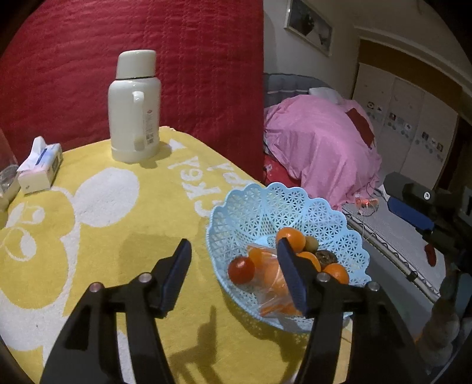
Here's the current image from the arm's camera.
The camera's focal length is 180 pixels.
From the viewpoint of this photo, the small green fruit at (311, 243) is 23.9 cm away.
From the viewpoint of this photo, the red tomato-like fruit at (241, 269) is 16.5 cm away.
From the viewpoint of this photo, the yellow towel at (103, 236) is 20.2 cm away.
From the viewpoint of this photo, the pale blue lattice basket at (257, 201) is 26.8 cm away.
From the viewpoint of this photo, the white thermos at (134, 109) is 28.1 cm away.
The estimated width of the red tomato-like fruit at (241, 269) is 2.7 cm.
